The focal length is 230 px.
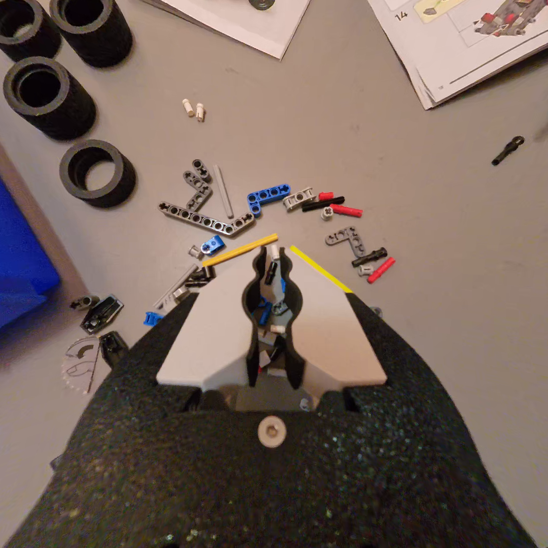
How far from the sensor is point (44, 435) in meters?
0.149

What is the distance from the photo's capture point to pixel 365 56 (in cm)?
17.9

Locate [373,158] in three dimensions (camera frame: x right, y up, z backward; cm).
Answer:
(7.4, 8.7, -17.2)

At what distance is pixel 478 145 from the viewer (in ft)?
0.571

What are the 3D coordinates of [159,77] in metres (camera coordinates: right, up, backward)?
(-0.086, 0.149, -0.174)

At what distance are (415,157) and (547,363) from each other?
17.2 centimetres

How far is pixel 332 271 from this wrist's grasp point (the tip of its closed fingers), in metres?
0.045

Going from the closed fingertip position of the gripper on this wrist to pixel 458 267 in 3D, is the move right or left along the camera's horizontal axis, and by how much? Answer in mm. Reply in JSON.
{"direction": "right", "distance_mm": 133}

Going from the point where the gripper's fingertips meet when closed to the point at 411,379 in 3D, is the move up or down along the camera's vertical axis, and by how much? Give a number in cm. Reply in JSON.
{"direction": "down", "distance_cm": 4.4}

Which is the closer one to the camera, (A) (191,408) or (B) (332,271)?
(A) (191,408)

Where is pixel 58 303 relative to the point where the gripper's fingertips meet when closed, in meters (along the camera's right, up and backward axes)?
(-0.147, -0.035, -0.004)

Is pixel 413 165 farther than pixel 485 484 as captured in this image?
Yes

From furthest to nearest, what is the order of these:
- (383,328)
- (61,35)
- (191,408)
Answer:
(61,35) → (383,328) → (191,408)

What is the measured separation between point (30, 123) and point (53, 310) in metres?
0.127

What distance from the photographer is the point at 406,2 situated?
0.579 feet

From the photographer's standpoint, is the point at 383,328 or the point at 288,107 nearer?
the point at 383,328

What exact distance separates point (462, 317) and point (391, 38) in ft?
0.716

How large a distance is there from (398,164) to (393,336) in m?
0.149

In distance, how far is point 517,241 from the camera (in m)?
0.168

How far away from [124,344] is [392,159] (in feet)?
0.761

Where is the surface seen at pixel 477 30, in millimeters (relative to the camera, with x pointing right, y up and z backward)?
(147, 176, -166)

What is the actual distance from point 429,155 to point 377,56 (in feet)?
0.290

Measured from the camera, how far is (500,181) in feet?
0.563

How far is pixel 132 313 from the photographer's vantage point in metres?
0.158

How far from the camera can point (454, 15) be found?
0.555ft

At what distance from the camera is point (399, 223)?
0.551ft

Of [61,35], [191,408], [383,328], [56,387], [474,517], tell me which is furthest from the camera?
[61,35]
